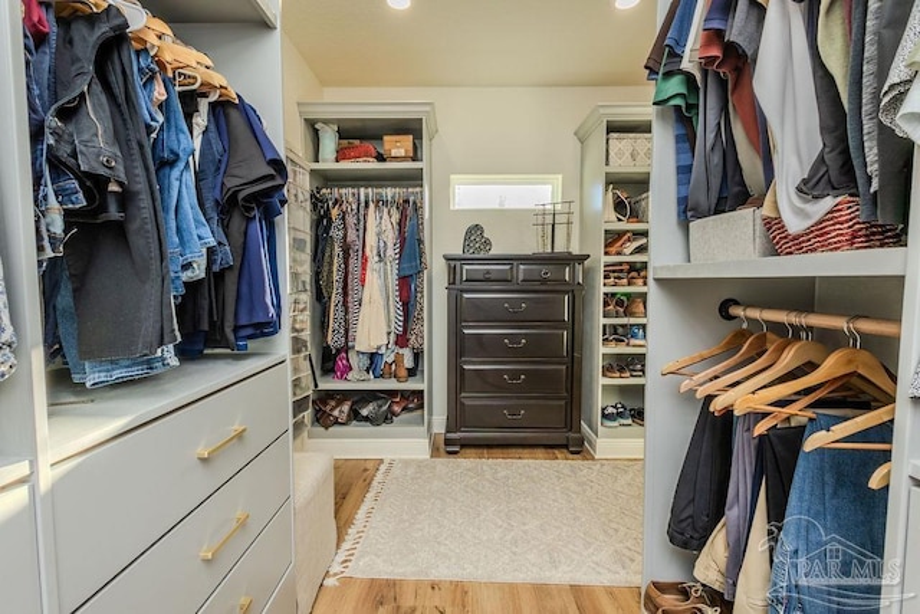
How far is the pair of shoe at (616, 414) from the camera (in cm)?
290.2
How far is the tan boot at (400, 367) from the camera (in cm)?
286.9
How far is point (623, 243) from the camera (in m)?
2.777
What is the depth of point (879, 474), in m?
0.663
